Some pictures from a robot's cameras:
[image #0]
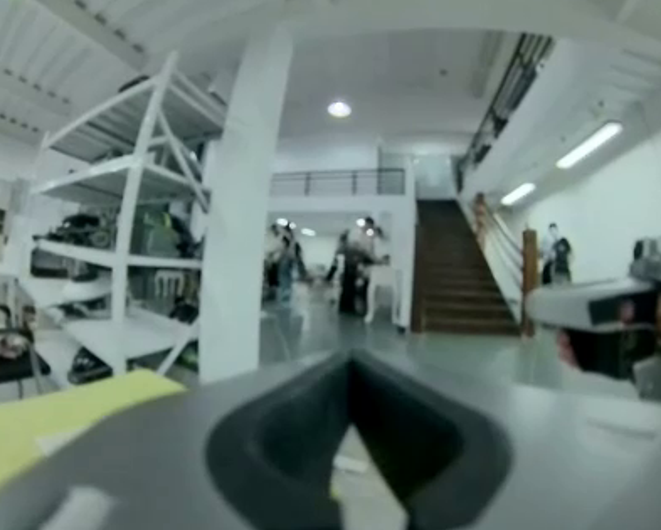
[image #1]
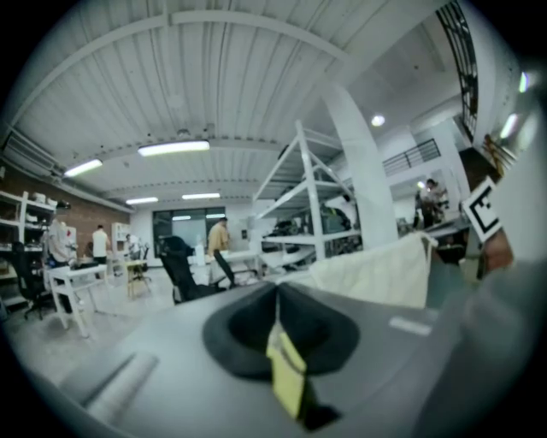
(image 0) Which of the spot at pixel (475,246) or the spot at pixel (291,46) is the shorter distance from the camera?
The spot at pixel (291,46)
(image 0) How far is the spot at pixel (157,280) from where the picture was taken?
~3.91 m
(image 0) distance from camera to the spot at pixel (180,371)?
~1.53 m
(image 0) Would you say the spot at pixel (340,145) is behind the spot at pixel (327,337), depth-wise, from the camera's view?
Yes
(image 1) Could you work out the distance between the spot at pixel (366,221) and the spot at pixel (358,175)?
~0.39 m
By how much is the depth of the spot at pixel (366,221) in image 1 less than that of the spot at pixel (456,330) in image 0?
1.89 m
